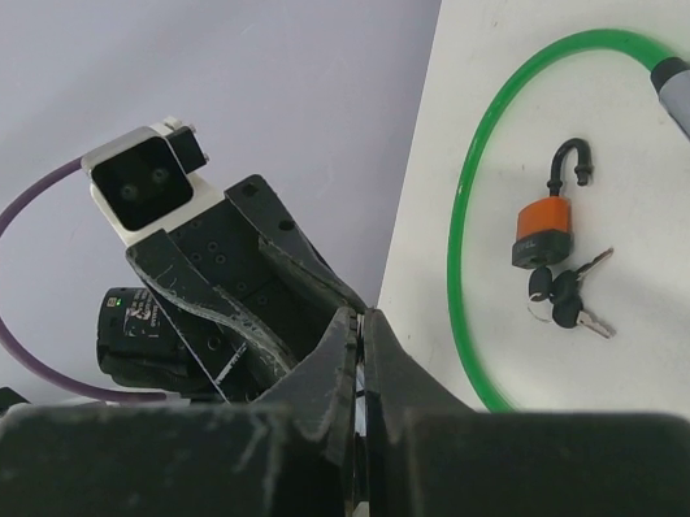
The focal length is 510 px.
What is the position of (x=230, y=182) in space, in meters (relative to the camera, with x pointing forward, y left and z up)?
(0.717, 0.160, 0.106)

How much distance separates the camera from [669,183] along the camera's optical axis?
10.37 inches

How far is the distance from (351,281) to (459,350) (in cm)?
36.4

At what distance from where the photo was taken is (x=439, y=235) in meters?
0.547

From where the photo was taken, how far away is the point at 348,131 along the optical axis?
2.411 ft

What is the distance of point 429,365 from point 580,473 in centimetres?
51.0

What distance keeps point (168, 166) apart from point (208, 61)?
18.28 inches

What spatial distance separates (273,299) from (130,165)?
0.103 m

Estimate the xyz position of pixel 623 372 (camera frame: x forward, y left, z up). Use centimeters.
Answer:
(27.6, -15.7, -6.4)

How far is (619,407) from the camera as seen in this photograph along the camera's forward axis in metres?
0.275

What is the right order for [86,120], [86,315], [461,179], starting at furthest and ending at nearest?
[86,315] > [86,120] > [461,179]

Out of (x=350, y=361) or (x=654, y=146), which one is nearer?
(x=350, y=361)

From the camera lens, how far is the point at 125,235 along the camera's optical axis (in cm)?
27.7

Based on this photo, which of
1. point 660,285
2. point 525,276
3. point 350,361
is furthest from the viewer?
point 525,276

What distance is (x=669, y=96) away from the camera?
24.5 cm

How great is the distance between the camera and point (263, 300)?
0.238 metres

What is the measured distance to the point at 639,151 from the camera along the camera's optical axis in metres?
0.287

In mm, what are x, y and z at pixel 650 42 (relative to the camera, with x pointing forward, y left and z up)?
(278, -174, 123)

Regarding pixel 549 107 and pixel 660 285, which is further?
pixel 549 107

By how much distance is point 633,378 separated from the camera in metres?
0.268

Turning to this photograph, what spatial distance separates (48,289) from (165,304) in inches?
21.66

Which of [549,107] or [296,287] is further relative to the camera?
[549,107]

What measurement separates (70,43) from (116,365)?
502 millimetres
